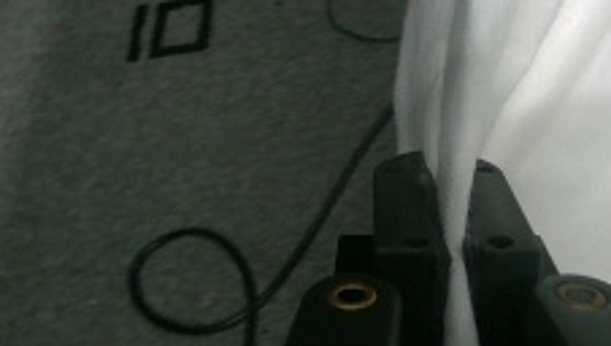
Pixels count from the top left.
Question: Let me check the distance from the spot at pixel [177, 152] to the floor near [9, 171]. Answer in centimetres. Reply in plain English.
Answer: Around 29 centimetres.

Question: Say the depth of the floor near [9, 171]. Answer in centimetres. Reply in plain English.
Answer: I'd estimate 98 centimetres.

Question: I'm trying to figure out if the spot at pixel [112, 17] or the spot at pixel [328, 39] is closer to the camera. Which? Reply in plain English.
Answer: That's the spot at pixel [328, 39].

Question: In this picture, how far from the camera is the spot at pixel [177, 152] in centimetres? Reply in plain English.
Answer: The depth is 90 centimetres.

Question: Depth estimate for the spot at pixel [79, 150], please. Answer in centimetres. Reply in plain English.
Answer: Approximately 96 centimetres.

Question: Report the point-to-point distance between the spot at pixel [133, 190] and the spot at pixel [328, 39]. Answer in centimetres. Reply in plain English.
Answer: 37 centimetres or so.

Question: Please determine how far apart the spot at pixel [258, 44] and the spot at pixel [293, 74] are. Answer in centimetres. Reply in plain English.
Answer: Somewhere around 9 centimetres.

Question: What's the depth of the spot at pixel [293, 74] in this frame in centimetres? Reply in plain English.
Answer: 91 centimetres.

